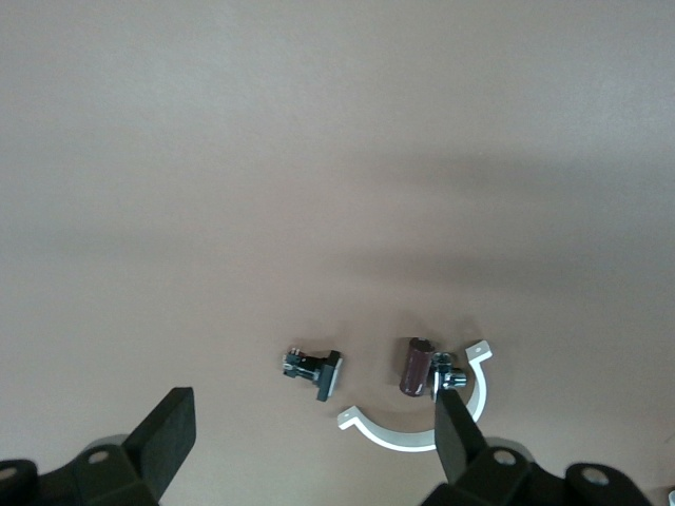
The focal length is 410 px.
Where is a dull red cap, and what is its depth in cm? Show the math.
Location: (417, 367)
Endpoints: (410, 396), (423, 339)
Span in the image = √((423 − 410)² + (396 − 339)²) = 58 px
Physical span ≈ 6.6 cm
Depth = focal length × physical span / span in the image = 410 × 6.6 / 58 = 46.7 cm
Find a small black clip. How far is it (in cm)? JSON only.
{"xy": [317, 371], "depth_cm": 46.5}
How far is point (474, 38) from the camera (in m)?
0.37
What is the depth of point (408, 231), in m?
0.43
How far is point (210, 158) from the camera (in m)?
0.41
